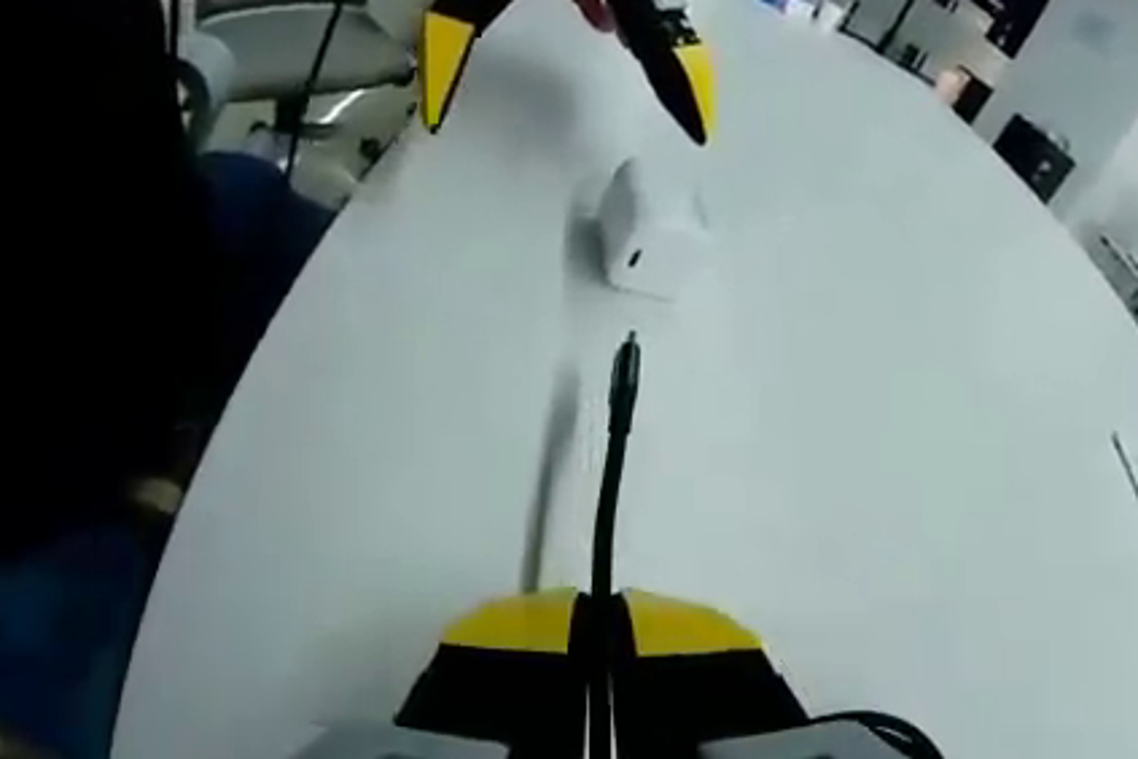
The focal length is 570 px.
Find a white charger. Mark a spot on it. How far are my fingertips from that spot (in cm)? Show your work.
Where the fingertips would meet: at (646, 571), depth: about 12.8 cm
White charger: at (655, 232), depth: about 20.9 cm
Forward = object depth - fingertip depth = 20.9 - 12.8 = 8.1 cm
Right of the fingertips: about 1.0 cm
Down from the fingertips: about -9.6 cm
Total distance = sqrt(forward^2 + right^2 + down^2) = sqrt(8.1^2 + 1.0^2 + (-9.6)^2) = 12.6 cm
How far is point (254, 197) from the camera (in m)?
0.357
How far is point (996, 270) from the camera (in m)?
0.461
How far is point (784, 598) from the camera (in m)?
0.157
